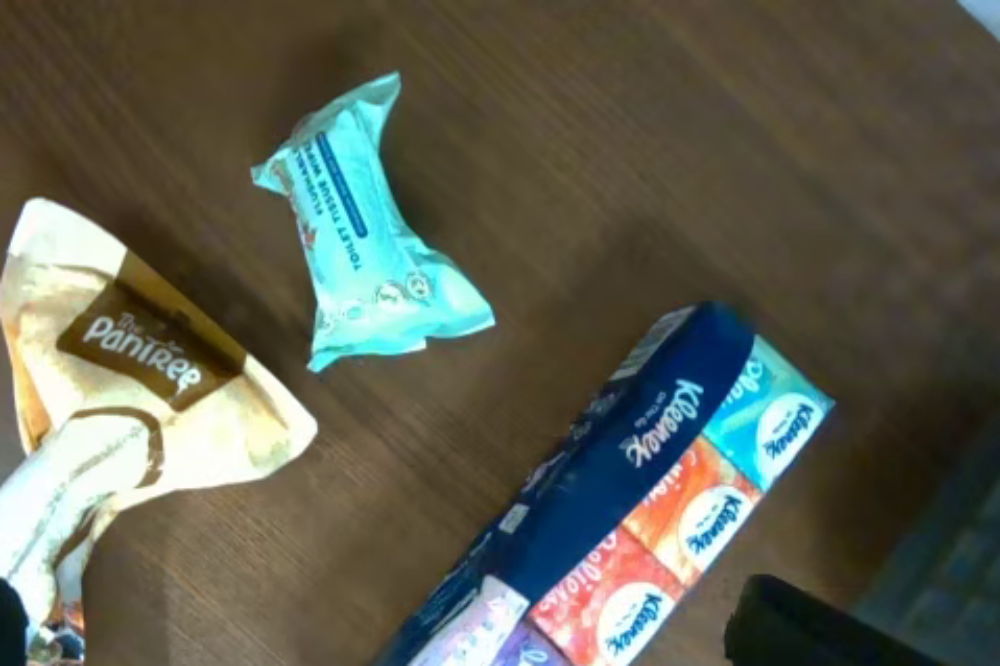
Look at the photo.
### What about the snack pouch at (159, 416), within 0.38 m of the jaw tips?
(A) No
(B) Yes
B

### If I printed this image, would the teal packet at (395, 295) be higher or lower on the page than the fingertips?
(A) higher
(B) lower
A

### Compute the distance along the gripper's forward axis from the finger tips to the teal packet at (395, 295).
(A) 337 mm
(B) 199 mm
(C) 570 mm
B

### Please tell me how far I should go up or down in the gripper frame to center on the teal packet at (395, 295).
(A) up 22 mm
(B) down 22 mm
B

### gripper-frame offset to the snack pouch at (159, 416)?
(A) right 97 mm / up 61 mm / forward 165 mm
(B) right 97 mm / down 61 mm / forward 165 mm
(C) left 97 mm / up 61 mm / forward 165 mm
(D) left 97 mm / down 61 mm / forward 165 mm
D

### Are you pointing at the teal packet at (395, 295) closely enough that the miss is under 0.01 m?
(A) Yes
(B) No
B

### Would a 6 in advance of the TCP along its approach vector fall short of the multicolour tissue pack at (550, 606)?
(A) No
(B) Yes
A

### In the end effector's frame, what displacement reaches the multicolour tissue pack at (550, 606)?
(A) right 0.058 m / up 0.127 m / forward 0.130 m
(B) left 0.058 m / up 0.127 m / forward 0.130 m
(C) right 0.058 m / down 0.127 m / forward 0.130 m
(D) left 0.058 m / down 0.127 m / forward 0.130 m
C

